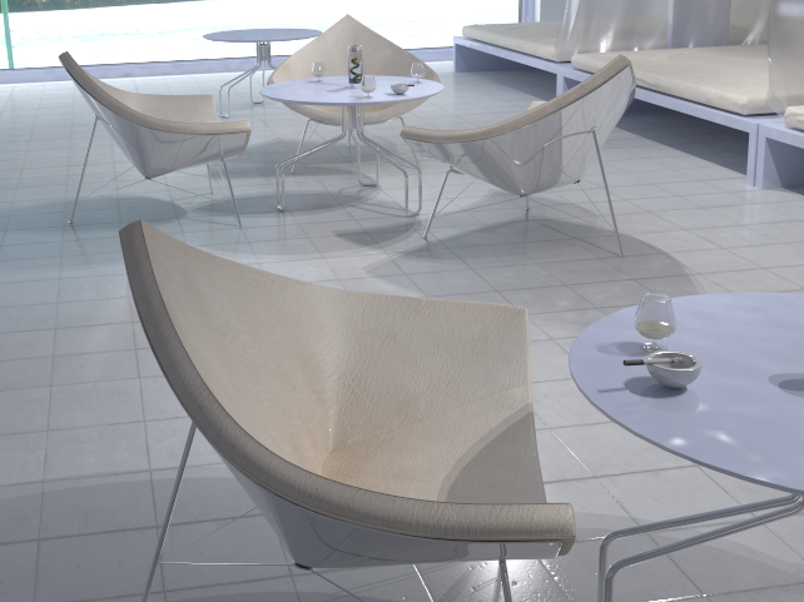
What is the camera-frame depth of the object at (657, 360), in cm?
172.5
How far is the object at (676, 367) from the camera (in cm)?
172.9
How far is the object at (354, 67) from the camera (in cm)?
498.6
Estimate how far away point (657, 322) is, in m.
1.840
